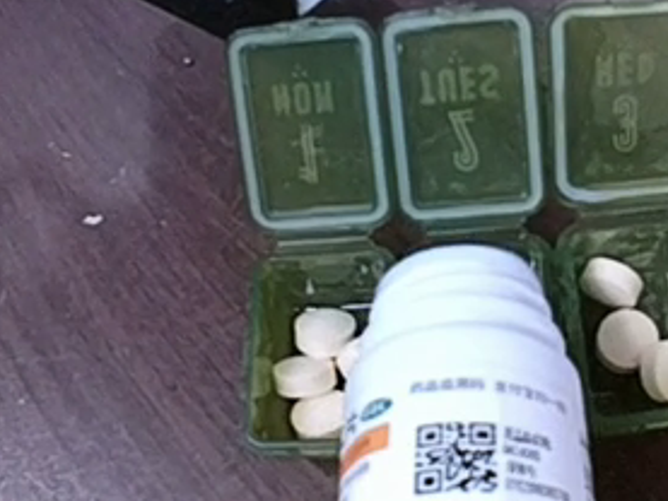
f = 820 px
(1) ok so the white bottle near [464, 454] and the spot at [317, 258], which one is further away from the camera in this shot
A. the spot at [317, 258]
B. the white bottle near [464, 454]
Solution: A
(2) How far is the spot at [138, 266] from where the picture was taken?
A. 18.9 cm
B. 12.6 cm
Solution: A
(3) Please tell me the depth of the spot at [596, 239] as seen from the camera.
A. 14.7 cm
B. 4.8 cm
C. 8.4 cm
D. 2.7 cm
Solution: A
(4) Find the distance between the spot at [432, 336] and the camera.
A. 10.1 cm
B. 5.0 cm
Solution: A
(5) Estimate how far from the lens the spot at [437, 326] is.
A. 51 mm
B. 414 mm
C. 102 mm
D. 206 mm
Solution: C
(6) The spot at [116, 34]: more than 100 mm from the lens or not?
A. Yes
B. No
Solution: A
